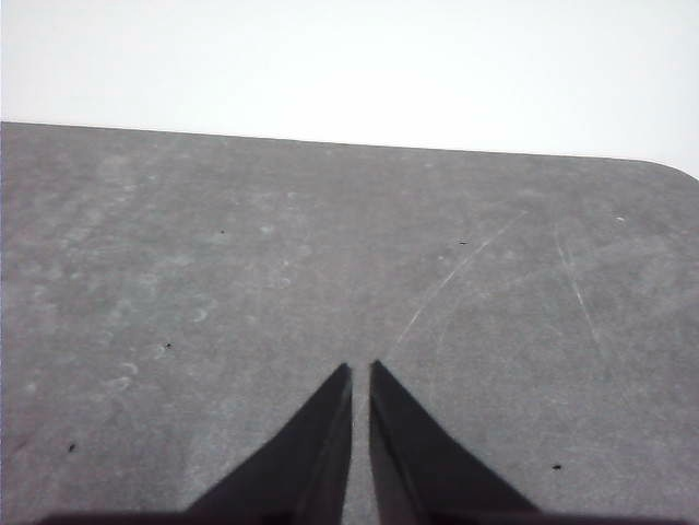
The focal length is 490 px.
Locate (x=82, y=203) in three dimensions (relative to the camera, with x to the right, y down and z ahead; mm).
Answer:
(-275, -57, 494)

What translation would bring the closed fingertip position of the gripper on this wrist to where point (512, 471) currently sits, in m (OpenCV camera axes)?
(0.082, 0.083, 0.141)

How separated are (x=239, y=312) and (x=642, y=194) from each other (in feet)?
1.65

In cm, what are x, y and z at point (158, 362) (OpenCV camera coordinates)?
(-12.6, 6.4, 31.4)

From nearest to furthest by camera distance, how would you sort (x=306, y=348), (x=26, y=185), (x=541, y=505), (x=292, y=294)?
(x=541, y=505)
(x=306, y=348)
(x=292, y=294)
(x=26, y=185)

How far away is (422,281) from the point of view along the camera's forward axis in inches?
16.02

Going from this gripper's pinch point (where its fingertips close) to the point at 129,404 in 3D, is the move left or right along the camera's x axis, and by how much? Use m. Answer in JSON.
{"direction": "left", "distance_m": 0.133}

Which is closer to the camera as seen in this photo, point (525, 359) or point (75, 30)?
point (525, 359)

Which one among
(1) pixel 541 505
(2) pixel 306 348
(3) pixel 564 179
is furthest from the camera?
(3) pixel 564 179

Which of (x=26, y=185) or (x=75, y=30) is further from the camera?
(x=75, y=30)

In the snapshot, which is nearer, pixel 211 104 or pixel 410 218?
pixel 410 218

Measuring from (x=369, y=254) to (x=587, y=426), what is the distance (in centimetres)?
22.1

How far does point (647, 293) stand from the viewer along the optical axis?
0.41 metres

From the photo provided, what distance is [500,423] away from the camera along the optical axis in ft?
0.95

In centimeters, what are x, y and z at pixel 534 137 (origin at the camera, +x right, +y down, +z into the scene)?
(24.6, -17.3, 69.1)

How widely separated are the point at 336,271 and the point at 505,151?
0.40m

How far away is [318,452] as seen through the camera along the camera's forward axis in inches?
3.18

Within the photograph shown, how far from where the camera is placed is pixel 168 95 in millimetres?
667

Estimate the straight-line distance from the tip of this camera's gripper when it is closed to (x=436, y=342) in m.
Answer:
0.23

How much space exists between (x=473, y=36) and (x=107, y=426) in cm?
58.3

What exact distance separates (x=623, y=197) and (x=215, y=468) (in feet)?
1.77

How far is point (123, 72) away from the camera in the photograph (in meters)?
0.65

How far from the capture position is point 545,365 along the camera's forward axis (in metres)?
0.33

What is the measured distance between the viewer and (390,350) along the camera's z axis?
0.34 meters

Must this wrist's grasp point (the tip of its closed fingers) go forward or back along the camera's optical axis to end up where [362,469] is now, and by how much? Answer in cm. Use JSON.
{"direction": "forward", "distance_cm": 13.6}

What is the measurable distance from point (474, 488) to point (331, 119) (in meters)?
0.66

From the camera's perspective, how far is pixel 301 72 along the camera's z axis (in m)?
0.65
